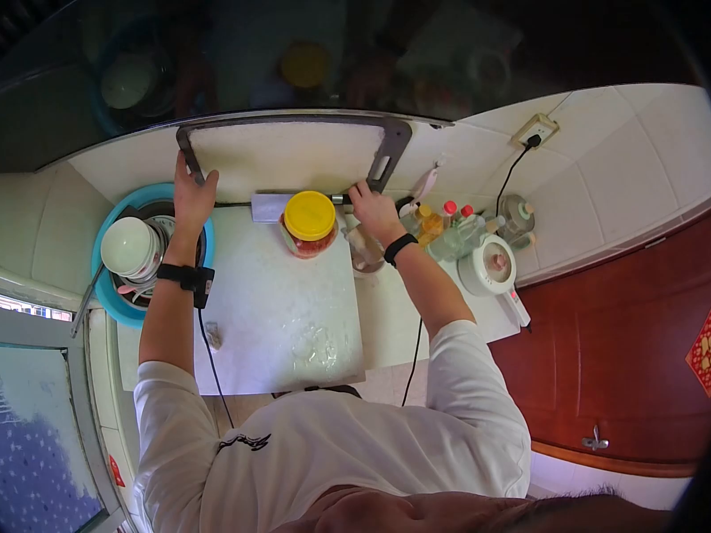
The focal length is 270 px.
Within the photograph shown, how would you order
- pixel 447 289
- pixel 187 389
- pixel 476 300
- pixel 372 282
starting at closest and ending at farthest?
pixel 187 389, pixel 447 289, pixel 372 282, pixel 476 300

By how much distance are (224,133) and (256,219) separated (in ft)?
0.796

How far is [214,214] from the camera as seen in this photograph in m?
0.585

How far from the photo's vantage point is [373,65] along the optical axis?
462 mm

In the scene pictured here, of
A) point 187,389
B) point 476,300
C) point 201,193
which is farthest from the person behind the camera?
point 476,300

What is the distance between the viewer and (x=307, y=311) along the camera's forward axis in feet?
1.905

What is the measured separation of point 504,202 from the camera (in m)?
0.759

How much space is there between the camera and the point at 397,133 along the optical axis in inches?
17.67

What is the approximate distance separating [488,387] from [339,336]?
0.361m

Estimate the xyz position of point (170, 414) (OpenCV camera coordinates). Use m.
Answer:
(-0.195, 0.162, 0.211)

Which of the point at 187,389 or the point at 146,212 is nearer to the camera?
the point at 187,389

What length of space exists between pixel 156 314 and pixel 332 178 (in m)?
0.429

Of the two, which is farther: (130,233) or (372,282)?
(372,282)

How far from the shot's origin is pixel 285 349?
0.549 meters

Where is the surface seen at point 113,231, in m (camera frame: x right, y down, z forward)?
(-0.464, -0.071, 0.368)

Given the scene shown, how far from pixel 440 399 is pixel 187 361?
35.1 cm

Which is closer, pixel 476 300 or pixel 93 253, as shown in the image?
pixel 93 253

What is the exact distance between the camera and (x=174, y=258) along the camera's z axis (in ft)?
1.051

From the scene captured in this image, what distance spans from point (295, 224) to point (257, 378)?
1.091ft

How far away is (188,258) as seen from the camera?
1.115 feet

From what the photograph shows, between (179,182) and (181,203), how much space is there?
45 mm

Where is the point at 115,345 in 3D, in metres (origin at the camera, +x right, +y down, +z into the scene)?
(-0.578, 0.193, 0.449)

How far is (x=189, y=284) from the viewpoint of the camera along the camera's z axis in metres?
0.344
